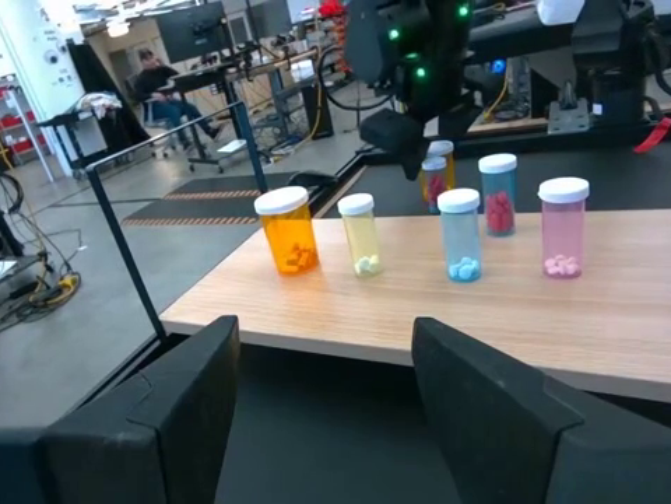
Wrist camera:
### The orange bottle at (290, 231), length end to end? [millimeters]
roughly 76 mm

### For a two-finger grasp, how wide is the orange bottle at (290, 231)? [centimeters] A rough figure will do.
roughly 4 cm

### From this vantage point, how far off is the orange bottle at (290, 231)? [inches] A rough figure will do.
roughly 15 in

